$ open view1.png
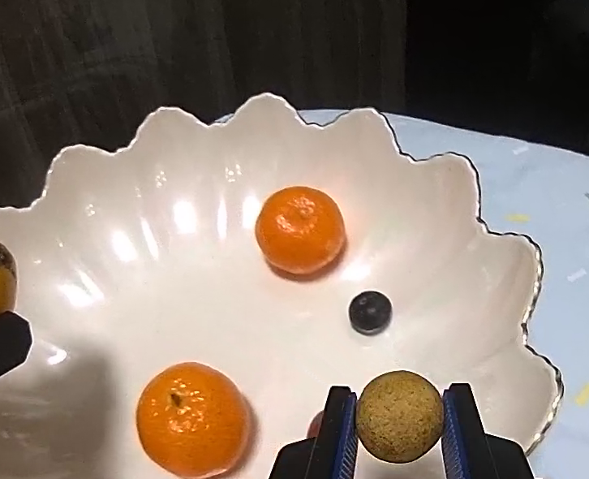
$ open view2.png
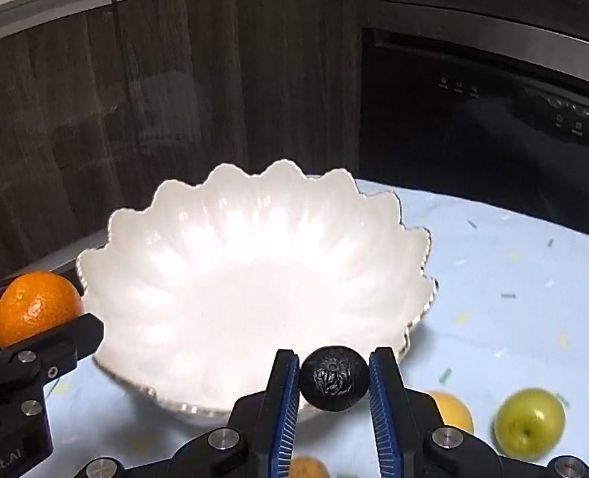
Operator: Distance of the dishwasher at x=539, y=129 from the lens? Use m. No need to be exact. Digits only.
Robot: 0.46
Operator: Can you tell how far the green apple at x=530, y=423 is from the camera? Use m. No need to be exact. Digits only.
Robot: 0.20
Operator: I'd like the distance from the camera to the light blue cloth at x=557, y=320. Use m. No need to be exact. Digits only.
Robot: 0.30
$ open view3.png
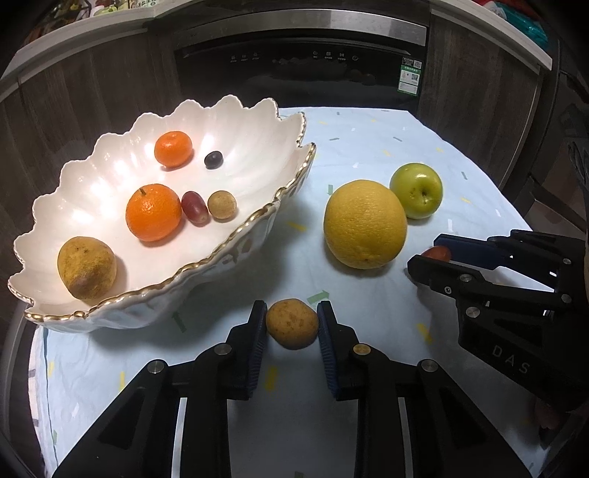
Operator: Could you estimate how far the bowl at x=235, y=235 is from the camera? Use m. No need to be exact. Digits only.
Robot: 0.08
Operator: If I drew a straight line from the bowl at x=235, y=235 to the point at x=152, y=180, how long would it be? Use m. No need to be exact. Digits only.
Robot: 0.21
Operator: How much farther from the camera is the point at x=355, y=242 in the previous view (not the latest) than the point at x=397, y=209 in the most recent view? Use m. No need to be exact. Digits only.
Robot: 0.26
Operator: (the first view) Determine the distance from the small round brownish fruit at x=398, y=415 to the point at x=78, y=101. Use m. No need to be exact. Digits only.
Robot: 0.44
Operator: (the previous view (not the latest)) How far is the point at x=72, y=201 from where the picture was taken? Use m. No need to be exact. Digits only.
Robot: 0.51
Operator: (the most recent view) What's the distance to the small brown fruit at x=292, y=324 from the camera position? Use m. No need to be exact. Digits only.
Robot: 0.10
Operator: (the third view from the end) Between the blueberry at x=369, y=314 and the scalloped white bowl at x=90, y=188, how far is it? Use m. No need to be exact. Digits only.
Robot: 0.17
